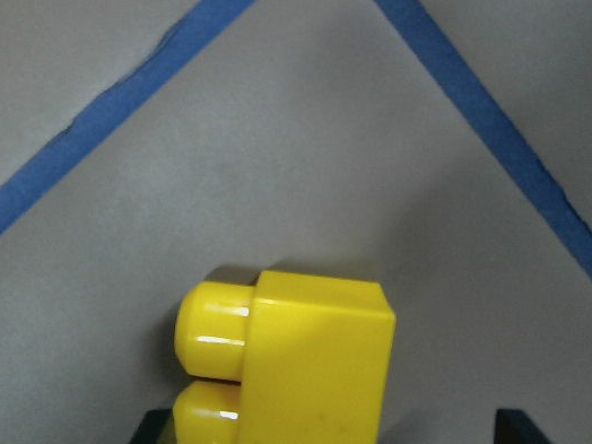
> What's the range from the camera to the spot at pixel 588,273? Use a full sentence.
From where the picture was taken, the spot at pixel 588,273 is about 0.162 m away.
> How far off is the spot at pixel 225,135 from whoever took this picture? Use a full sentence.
Relative to the camera, the spot at pixel 225,135 sits at a depth of 0.155 m.
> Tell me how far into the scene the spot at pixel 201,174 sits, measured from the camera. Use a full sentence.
The depth at the spot at pixel 201,174 is 0.157 m.
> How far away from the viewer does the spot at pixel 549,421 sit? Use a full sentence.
In this image, the depth of the spot at pixel 549,421 is roughly 0.171 m.
